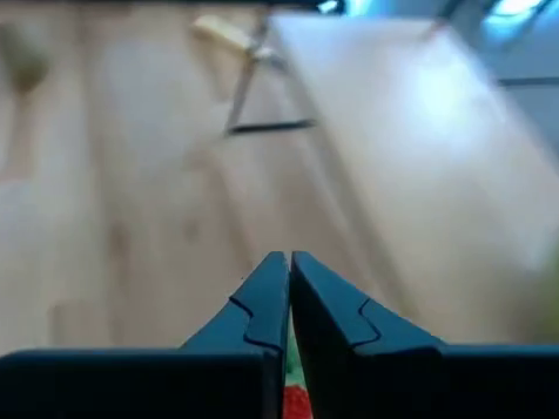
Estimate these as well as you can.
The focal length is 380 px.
Which one's further back, the point at [4, 207] or the point at [130, 166]?
the point at [130, 166]

Depth of the point at [354, 93] from the viewer?
30.1 cm

Tell which is farther away: the point at [311, 207] or the point at [460, 21].
the point at [460, 21]

